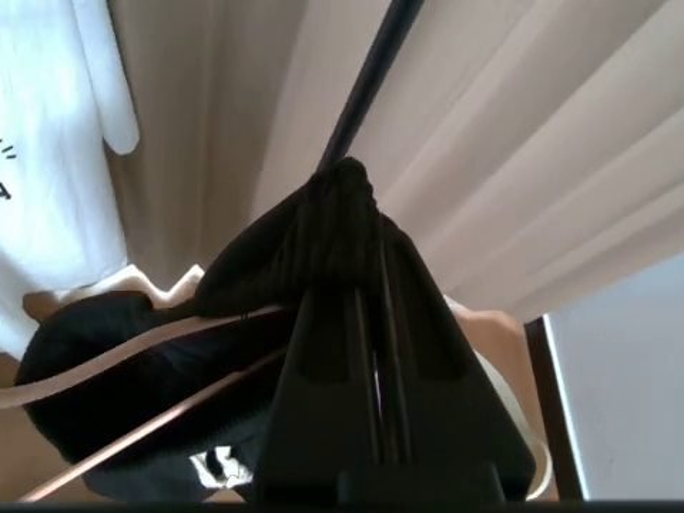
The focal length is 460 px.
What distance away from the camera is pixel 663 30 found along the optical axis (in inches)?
20.91

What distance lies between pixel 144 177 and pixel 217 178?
159 millimetres

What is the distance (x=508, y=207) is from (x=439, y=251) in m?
0.218

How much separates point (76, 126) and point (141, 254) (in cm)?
44.4

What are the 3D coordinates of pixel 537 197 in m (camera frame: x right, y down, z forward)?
(0.368, -0.111, 0.872)

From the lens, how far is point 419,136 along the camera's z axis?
0.697m

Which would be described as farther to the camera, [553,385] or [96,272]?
[553,385]

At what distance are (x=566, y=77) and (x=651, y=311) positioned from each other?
76.3 cm

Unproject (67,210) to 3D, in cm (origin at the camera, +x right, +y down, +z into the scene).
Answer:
(-39.5, -6.7, 64.3)

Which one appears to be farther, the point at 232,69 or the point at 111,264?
the point at 111,264

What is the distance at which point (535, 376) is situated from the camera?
4.669 ft

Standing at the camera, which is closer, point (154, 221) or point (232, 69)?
point (232, 69)

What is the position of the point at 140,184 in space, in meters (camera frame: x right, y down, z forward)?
(-0.321, -0.115, 0.718)

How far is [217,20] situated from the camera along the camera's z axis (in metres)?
0.566

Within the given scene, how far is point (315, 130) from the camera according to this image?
0.672 metres

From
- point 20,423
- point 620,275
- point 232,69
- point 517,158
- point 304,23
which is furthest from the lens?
point 620,275

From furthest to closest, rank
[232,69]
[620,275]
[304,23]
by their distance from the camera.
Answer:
[620,275] > [232,69] > [304,23]

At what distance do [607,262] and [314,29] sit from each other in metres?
0.991

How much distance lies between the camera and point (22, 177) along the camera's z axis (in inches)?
20.95

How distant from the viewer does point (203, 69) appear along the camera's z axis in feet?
2.068

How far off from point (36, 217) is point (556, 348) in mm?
1333

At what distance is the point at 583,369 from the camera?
1.264 meters

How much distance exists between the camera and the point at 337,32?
502 mm
